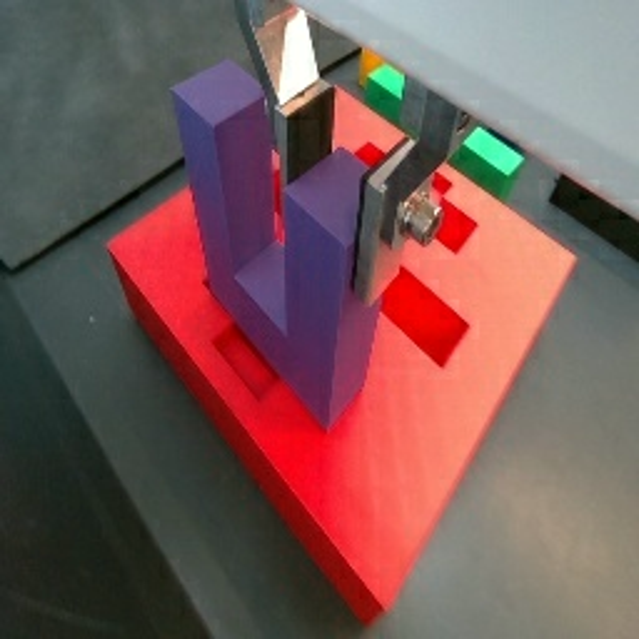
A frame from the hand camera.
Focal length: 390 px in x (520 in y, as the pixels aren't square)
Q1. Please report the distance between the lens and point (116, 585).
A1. 16.4 cm

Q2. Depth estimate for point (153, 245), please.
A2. 25.5 cm

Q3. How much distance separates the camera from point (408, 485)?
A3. 19.1 cm

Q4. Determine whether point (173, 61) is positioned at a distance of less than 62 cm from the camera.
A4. Yes

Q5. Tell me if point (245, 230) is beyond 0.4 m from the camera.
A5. No

